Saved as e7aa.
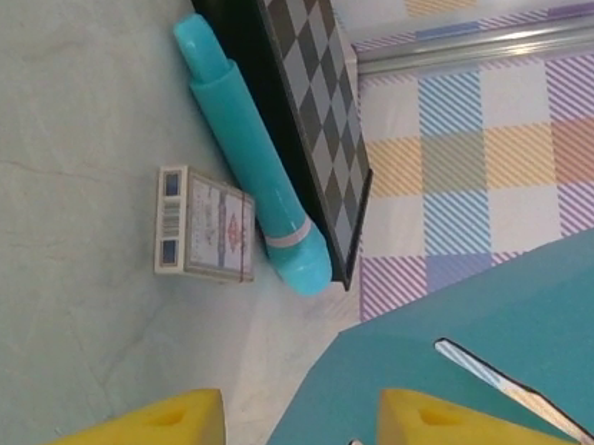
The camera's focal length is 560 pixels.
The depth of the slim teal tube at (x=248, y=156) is 371mm.
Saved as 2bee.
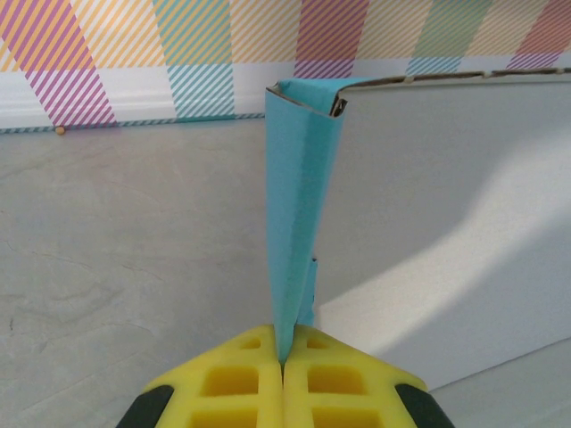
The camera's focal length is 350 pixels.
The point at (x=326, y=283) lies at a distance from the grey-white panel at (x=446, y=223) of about 42mm.
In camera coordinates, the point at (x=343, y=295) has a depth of 113mm.
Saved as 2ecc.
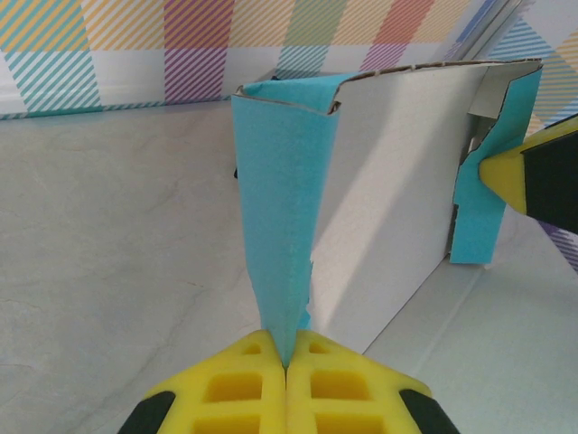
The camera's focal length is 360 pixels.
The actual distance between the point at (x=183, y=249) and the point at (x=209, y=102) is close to 261mm.
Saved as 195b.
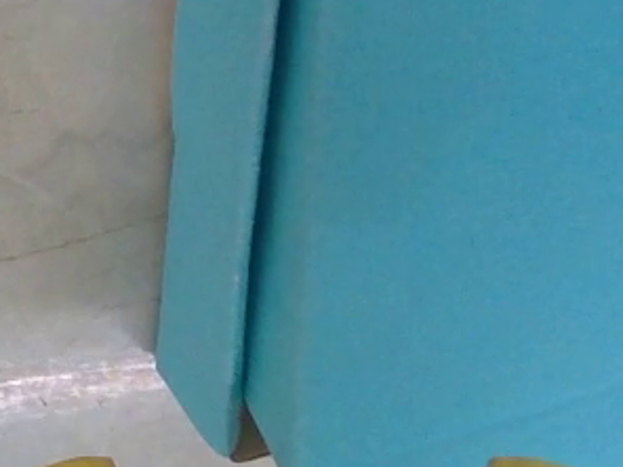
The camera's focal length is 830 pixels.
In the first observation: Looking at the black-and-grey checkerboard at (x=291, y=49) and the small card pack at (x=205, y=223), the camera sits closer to the small card pack.
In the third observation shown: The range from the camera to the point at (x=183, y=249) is 416mm.
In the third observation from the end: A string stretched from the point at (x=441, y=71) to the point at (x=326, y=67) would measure 190mm.
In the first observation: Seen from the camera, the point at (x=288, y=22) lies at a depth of 407mm.
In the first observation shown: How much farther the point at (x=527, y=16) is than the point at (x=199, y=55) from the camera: 421mm.
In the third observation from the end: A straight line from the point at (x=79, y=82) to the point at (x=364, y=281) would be 495mm long.
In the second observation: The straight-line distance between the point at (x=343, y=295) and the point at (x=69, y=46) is 473mm.
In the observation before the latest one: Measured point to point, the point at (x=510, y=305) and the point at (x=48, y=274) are 597mm apart.
